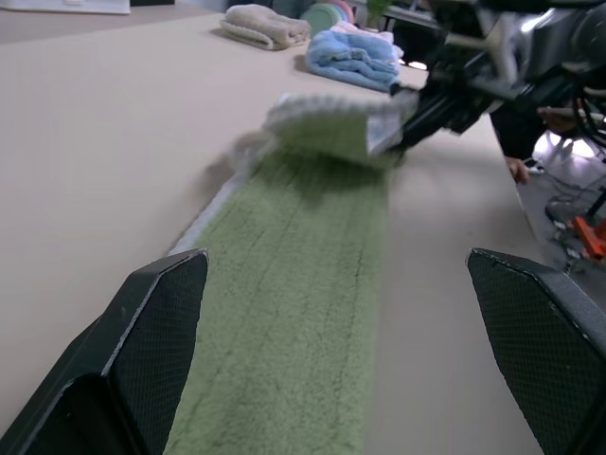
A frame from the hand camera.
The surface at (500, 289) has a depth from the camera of 84 millimetres.
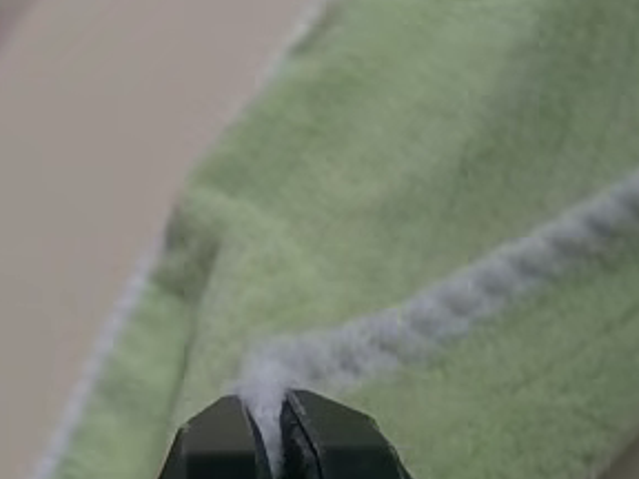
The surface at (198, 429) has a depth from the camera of 82 millimetres.
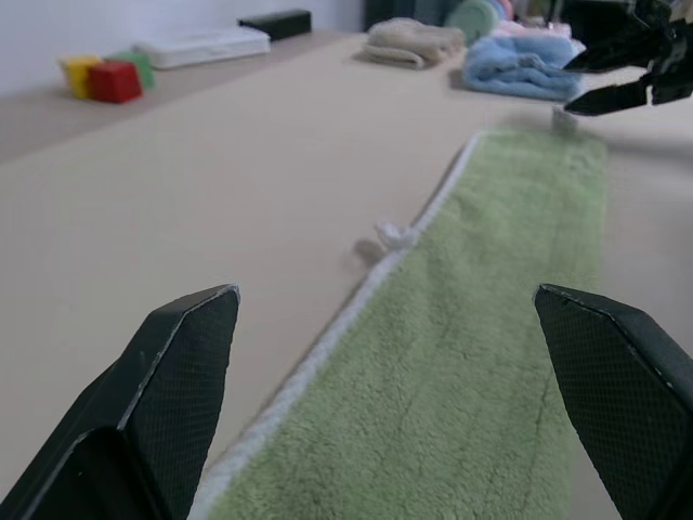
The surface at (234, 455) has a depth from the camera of 158 millimetres.
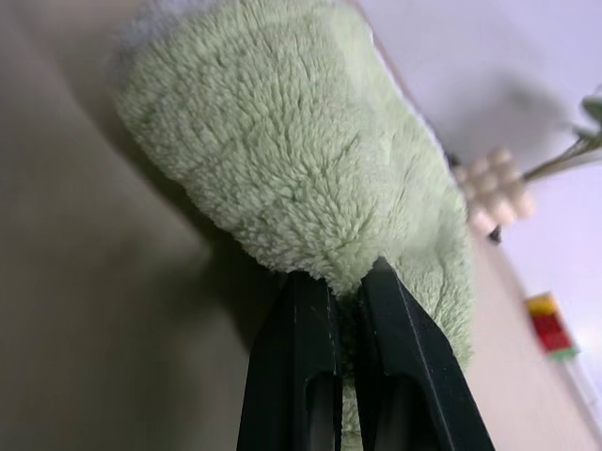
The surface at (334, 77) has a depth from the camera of 81 millimetres.
